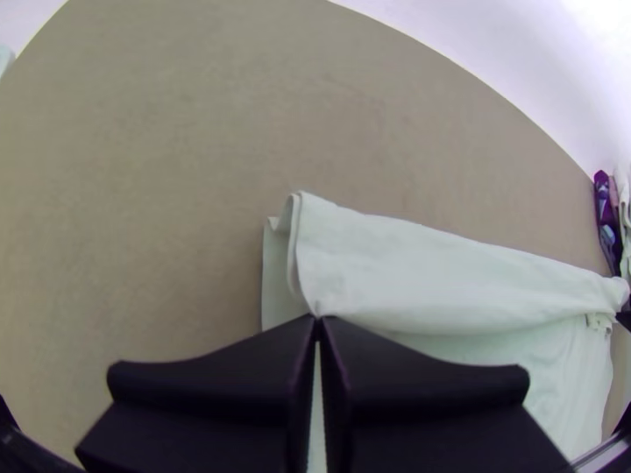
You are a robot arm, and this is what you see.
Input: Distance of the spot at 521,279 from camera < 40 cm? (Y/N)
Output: Y
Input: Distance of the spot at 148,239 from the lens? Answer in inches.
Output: 5.6 in
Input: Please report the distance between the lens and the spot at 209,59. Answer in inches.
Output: 7.2 in
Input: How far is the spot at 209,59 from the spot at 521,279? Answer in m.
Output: 0.311 m
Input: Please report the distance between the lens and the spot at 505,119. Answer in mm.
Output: 321 mm
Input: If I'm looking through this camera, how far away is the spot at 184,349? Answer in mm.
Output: 136 mm
